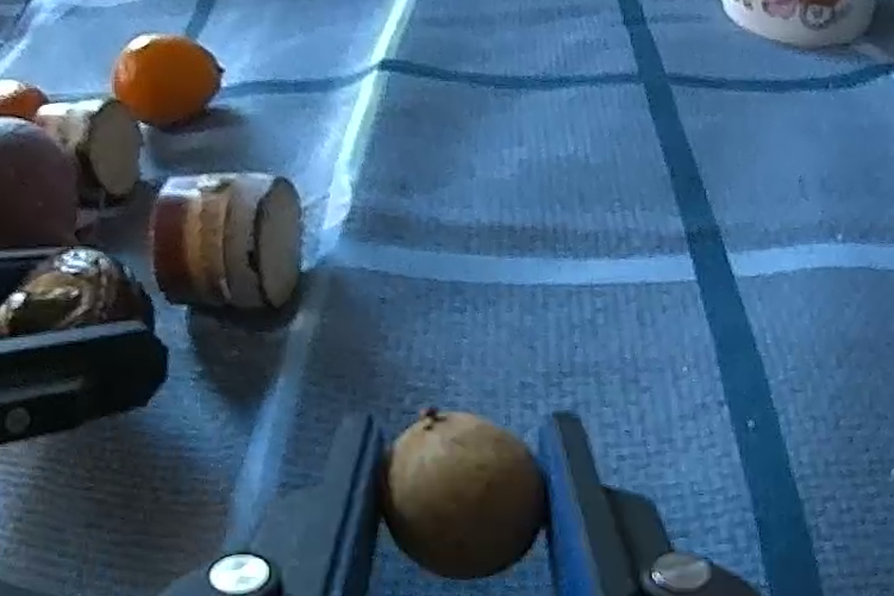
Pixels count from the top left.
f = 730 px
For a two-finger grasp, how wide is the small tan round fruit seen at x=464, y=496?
25 millimeters or so.
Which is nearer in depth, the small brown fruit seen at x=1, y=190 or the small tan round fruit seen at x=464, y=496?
Looks like the small tan round fruit.
